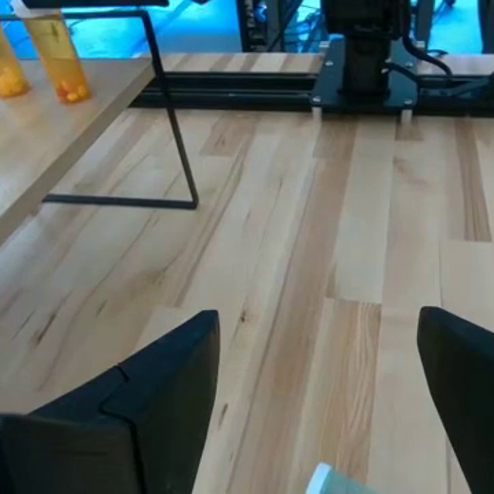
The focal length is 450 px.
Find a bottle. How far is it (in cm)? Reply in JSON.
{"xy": [43, 19], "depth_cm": 26.8}
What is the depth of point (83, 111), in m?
0.291
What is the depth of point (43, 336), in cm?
35.2
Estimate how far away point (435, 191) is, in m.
0.437
